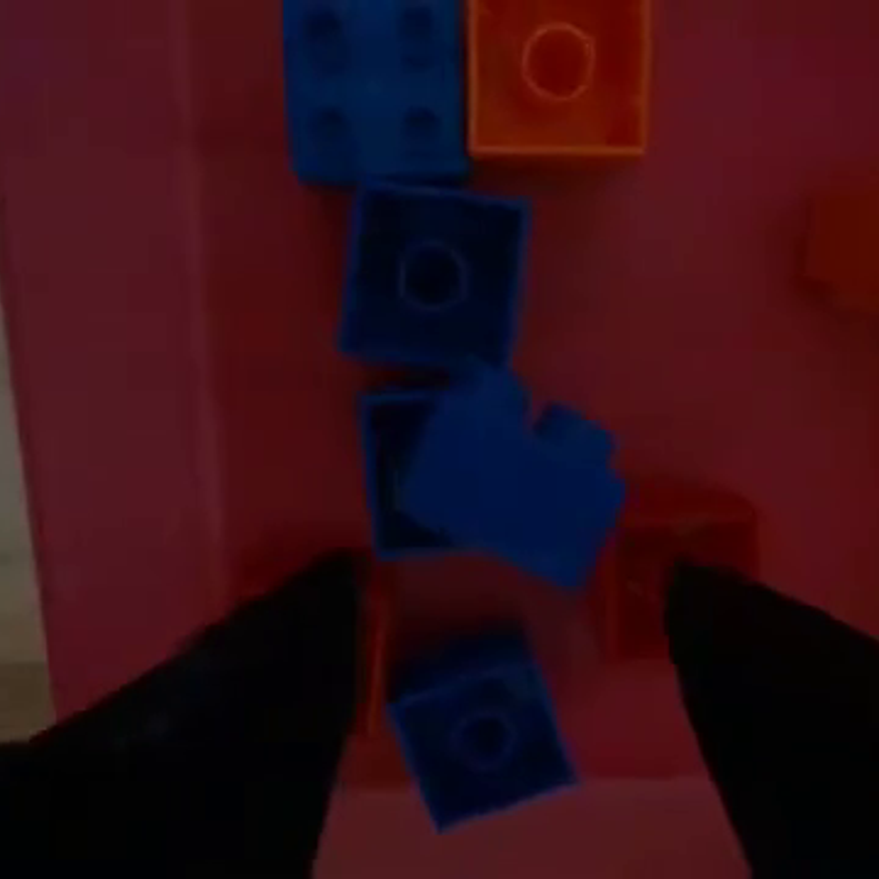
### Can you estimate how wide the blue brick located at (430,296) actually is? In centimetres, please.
3.2

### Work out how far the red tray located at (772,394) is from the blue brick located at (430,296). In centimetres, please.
8.2

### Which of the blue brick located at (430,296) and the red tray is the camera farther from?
red tray

